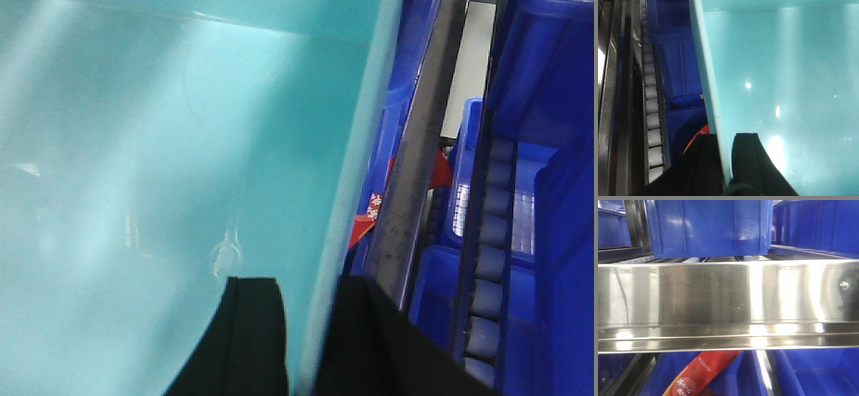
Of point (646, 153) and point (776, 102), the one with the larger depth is point (646, 153).
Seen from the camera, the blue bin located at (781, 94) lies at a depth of 8.4 inches.
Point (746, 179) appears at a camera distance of 2.9 inches.
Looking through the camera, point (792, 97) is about 8.5 inches away.
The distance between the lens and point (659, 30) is 13.1 inches.
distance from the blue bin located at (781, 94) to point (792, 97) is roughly 0.5 inches
